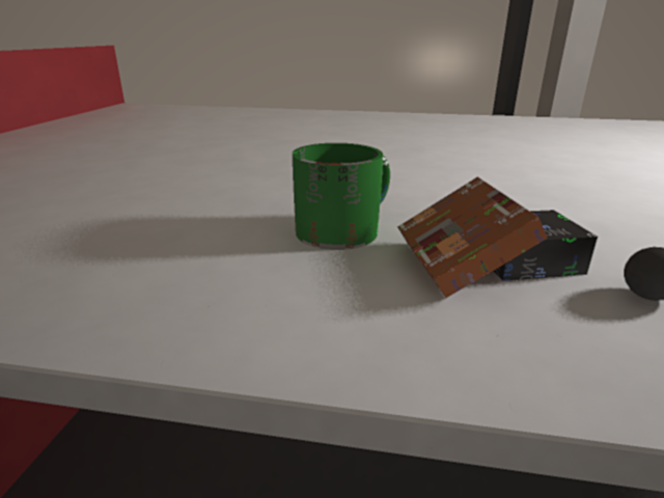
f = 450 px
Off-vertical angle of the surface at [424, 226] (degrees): 58
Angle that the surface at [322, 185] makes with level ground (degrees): 90
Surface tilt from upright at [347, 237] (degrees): 1
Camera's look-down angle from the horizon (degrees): 26
